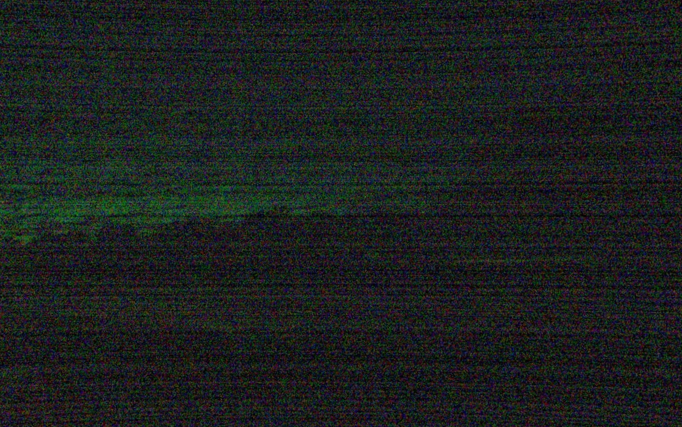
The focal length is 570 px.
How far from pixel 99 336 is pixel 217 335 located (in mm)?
2503

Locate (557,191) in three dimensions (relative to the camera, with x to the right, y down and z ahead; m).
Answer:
(14.19, -1.37, 39.64)

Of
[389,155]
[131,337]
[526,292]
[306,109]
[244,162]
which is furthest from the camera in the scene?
[244,162]

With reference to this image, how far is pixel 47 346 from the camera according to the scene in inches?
289

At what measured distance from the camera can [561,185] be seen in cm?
4068

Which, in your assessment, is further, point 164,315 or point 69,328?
point 69,328

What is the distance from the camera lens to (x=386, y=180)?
51.2 ft

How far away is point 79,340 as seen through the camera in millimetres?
7960

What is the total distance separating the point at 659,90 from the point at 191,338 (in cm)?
3487

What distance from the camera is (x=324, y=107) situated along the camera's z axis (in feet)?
59.9

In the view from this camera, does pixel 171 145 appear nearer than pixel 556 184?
Yes

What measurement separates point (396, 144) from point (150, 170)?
33.7 ft

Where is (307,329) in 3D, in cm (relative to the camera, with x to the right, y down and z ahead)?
(-38, 122, 620)

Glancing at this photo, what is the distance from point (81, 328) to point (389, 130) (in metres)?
10.0

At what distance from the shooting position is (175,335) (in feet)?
29.2

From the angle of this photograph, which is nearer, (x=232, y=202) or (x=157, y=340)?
(x=157, y=340)

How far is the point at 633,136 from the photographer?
4211 cm

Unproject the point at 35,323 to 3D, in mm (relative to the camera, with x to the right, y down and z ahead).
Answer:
(-5405, 1856, 9486)

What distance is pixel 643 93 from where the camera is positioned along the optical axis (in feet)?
147

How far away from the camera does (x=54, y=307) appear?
802cm

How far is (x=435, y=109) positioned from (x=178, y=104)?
8368 mm

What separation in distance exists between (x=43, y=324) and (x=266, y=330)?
5.54 m

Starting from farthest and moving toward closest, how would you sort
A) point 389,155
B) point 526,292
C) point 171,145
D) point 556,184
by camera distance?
point 556,184 → point 171,145 → point 389,155 → point 526,292
